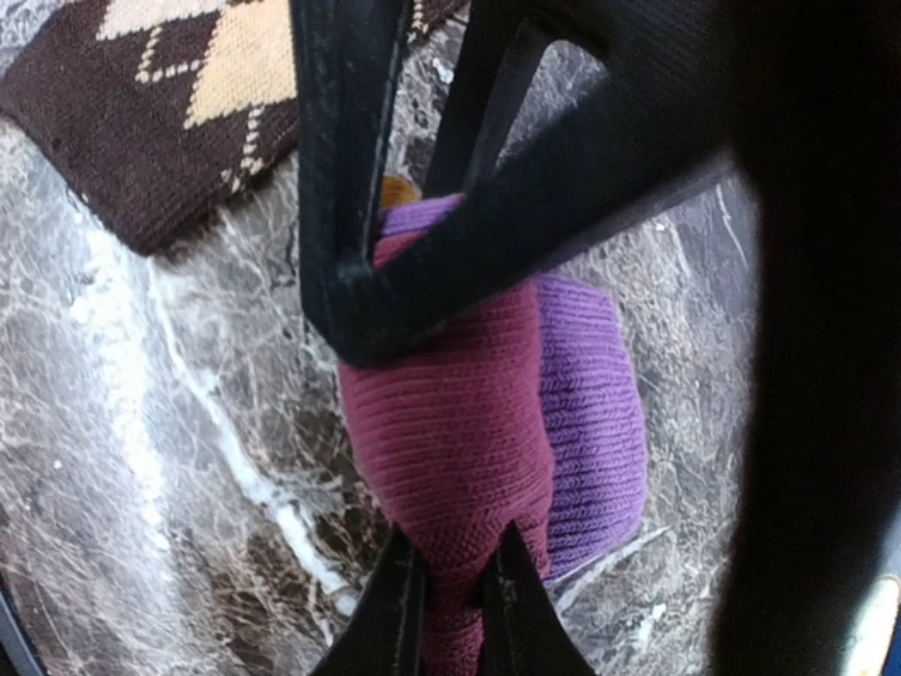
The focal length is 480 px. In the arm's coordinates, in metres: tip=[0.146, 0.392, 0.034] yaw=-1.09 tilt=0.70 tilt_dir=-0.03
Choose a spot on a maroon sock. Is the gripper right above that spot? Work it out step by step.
Maroon sock: at (445, 423)
Going straight down, the gripper lands at: (401, 474)
Gap right in the picture ~ -0.004 m
Gap up in the picture ~ 0.018 m
Picture right, in the arm's axes = (cos(yaw), sin(yaw)) = (cos(-1.09), sin(-1.09)) = (0.462, -0.887)
Picture up, in the arm's axes = (-sin(yaw), cos(yaw)) = (0.887, 0.462)
Move = gap right * picture right + gap up * picture up = -0.004 * (0.462, -0.887) + 0.018 * (0.887, 0.462) = (0.014, 0.012) m
Target = tip + move = (0.146, 0.392) + (0.014, 0.012) = (0.160, 0.404) m
Length of the move = sqrt(0.014**2 + 0.012**2) = 0.018 m
Lined up (within 0.02 m)? 0.018 < 0.02, so yes
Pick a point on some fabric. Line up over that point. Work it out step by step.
Fabric: at (158, 104)
Going straight down, the gripper lands at: (401, 474)
Gap right in the picture ~ -0.055 m
Gap up in the picture ~ 0.078 m
Picture right, in the arm's axes = (cos(yaw), sin(yaw)) = (cos(-1.09), sin(-1.09)) = (0.462, -0.887)
Picture up, in the arm's axes = (-sin(yaw), cos(yaw)) = (0.887, 0.462)
Move = gap right * picture right + gap up * picture up = -0.055 * (0.462, -0.887) + 0.078 * (0.887, 0.462) = (0.044, 0.085) m
Target = tip + move = (0.146, 0.392) + (0.044, 0.085) = (0.190, 0.477) m
Length of the move = sqrt(0.044**2 + 0.085**2) = 0.096 m
Lined up to begin with (within 0.02 m)? 0.096 >= 0.02, so no
